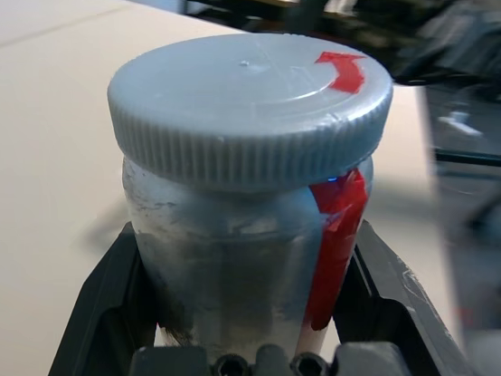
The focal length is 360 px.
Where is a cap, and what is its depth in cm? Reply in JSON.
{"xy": [243, 112], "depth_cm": 5.9}
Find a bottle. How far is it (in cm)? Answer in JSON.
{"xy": [247, 131], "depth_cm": 5.5}
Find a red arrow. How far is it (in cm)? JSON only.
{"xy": [350, 79], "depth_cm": 6.8}
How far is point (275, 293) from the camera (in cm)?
7.6
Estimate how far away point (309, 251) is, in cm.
7.1
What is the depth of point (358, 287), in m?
0.085
